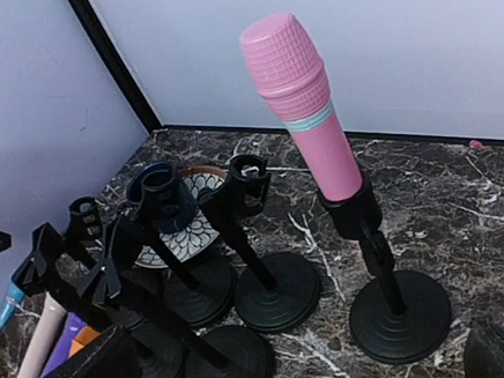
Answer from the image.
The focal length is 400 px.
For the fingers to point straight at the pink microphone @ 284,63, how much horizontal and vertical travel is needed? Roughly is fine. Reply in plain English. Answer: Before approaching the pink microphone @ 284,63, the arm must first move 1 centimetre to the left and 4 centimetres up.
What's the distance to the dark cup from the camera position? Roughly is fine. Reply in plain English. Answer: The dark cup has a depth from the camera of 40 centimetres.
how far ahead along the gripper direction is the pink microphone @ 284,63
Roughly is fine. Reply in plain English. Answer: In the pointing direction, the distance still to close between the jaws and the pink microphone @ 284,63 is 16 centimetres.
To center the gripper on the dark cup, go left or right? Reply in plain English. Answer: The dark cup lies to the gripper's left.
